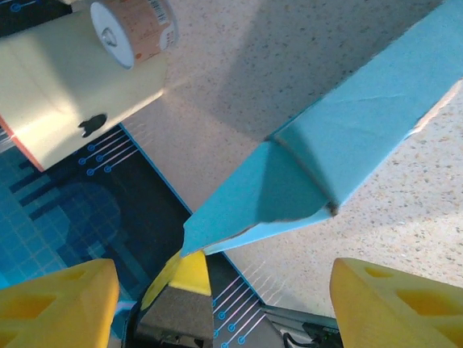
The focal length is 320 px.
TCP delta to the can at [134, 23]	Left 9 cm, up 5 cm, forward 27 cm.
